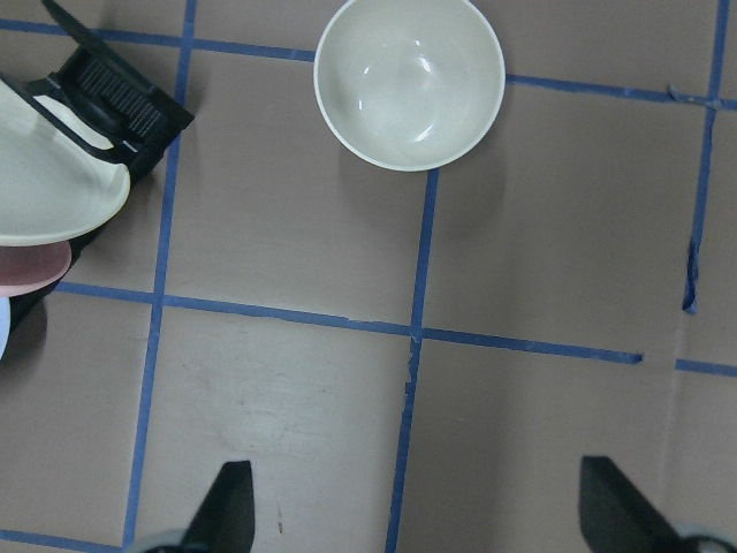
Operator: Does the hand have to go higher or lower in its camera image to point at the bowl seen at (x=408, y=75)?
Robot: up
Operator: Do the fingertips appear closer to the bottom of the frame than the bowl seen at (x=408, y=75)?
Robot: yes
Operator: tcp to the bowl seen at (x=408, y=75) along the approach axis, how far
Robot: 34.5 cm
